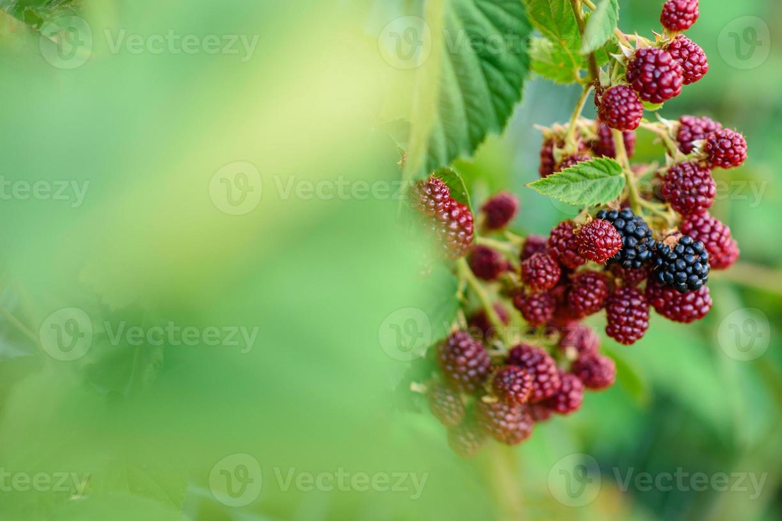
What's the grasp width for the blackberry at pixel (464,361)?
around 16 mm

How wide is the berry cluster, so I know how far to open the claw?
around 103 mm

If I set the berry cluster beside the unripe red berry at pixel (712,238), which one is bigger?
the berry cluster

